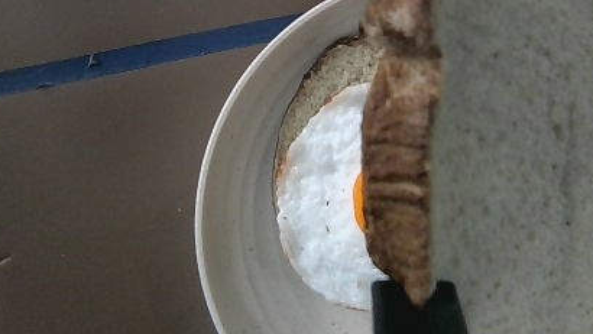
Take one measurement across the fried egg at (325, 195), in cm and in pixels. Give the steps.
Real size ≈ 7.4 cm
Endpoints: (320, 110), (333, 302)
Apparent size = √((333 - 320)² + (302 - 110)²) = 192 px
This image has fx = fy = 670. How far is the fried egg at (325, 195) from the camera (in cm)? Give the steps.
Depth = focal length · real size / apparent size = 670 · 7.4 / 192 = 25.8 cm
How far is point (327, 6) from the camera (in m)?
0.26
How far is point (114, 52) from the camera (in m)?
0.28
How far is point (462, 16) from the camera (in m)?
0.14
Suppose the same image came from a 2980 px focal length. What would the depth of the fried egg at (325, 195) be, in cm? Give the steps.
Depth = focal length · real size / apparent size = 2980 · 7.4 / 192 = 114.9 cm
